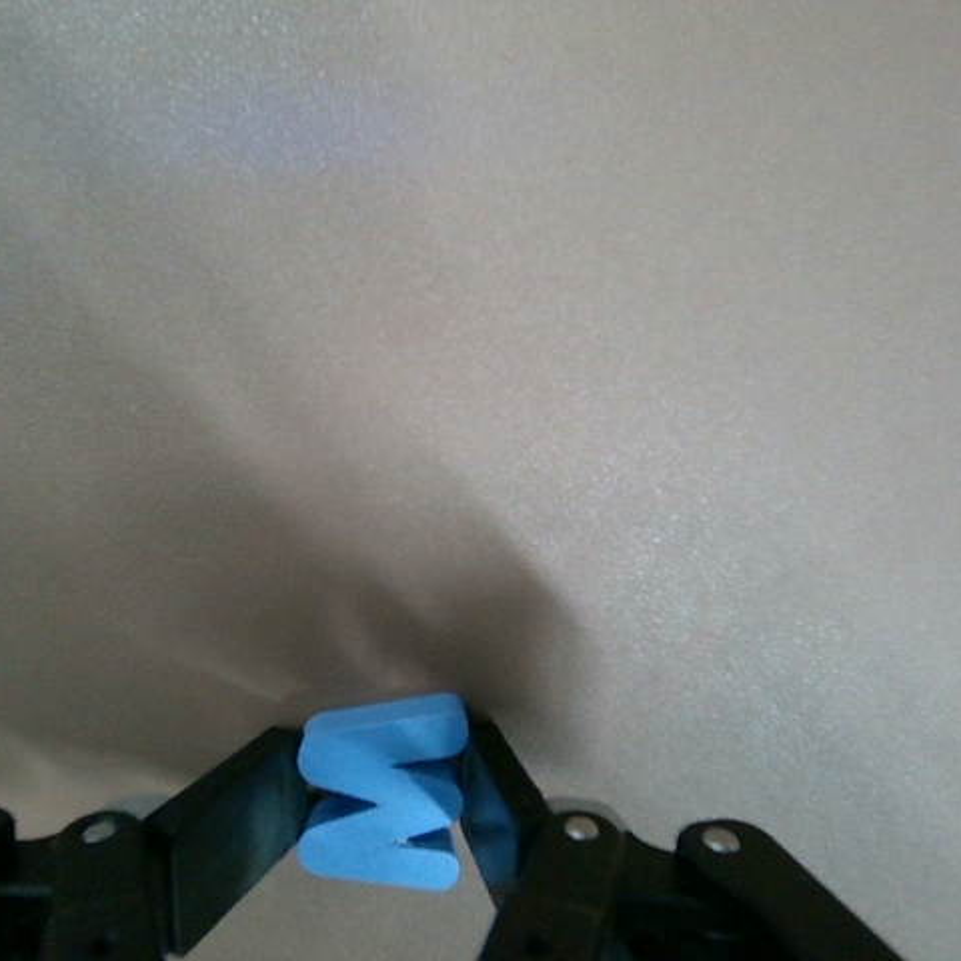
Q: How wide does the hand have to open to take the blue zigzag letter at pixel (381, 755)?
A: 2.6 cm
